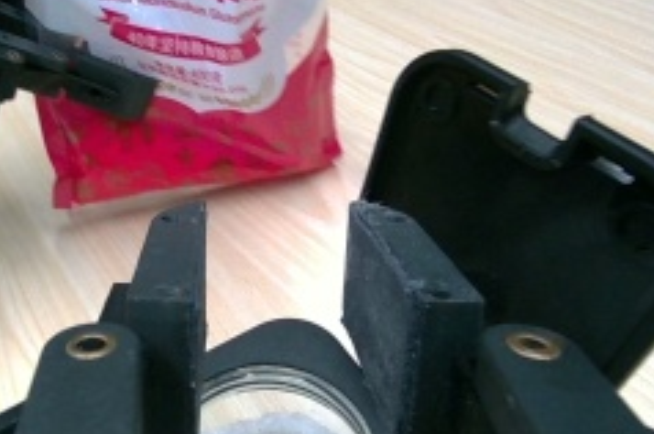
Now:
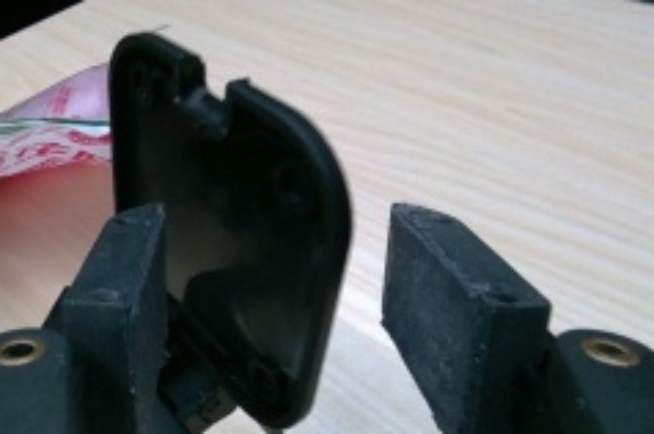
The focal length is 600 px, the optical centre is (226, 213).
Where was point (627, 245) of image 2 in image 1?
out of view
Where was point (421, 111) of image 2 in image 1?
hidden
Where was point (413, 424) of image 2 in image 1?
out of view
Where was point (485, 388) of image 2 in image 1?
on the gripper
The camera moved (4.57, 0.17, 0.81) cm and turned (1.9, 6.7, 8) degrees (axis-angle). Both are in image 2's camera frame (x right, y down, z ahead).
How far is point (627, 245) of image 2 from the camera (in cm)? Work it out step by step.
Same point in image 1: out of view, so can't triangulate
Estimated depth ≈ 26.6 cm
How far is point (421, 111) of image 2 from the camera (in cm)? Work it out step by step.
Same point in image 1: hidden, so can't triangulate
Estimated depth ≈ 35.9 cm
